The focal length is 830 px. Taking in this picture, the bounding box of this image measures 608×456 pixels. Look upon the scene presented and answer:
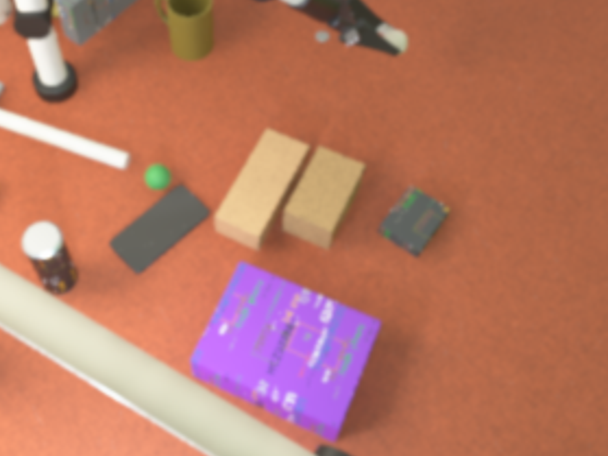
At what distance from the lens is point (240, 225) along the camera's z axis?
1.197m

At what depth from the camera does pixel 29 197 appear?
4.094ft

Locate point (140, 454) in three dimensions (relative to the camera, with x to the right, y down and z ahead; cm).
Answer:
(-21.2, 29.0, 109.3)

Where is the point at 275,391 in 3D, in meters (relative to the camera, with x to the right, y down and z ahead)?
(-0.038, 0.203, 1.075)

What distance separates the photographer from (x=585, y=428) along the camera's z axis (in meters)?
1.152

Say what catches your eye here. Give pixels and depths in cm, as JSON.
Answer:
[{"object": "phone", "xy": [160, 230], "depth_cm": 122.9}]

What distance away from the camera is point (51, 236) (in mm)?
1074

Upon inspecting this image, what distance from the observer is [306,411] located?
1067 mm

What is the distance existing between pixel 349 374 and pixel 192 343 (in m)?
0.223

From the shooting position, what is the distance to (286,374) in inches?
42.77

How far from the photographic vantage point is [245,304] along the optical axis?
112.4 cm

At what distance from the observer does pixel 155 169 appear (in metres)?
1.239
